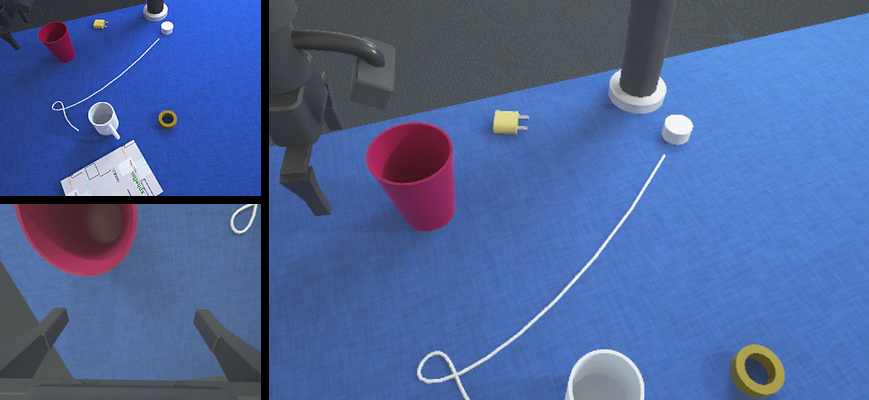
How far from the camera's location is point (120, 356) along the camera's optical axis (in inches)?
13.35

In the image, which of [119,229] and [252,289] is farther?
[252,289]

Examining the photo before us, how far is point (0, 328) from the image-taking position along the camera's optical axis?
1.271 metres

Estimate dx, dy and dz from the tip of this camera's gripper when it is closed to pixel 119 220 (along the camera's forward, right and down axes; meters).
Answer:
(0.093, -0.017, -0.126)

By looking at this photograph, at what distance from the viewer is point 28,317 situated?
3.983 ft

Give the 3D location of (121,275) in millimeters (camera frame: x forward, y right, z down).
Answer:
(243, -16, -46)

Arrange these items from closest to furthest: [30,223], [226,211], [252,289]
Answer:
[30,223], [226,211], [252,289]

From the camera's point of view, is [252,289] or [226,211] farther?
[252,289]

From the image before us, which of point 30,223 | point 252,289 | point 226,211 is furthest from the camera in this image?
point 252,289

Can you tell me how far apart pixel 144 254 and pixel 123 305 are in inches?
3.98

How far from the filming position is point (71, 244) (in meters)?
0.162

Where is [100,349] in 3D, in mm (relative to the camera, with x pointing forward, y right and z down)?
(327, -69, 109)

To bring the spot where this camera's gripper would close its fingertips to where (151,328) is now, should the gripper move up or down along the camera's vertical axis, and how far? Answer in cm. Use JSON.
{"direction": "down", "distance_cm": 4.6}

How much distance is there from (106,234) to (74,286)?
106 millimetres

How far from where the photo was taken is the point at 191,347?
32.4cm

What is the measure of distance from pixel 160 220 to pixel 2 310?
1.493m

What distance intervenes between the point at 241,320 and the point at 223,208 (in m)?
0.215

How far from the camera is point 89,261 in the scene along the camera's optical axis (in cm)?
15.1

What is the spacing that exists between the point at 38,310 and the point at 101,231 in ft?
0.637

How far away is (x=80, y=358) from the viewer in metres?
0.342

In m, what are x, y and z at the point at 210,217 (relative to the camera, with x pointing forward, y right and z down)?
(0.203, 0.114, -0.121)

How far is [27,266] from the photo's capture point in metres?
0.236

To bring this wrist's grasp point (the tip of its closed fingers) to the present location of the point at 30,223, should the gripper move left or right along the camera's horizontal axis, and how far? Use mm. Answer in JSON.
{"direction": "left", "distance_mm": 82}

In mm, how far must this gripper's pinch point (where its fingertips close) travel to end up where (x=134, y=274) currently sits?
147

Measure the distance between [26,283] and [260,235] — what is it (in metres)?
0.385

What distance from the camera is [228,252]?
0.740 ft
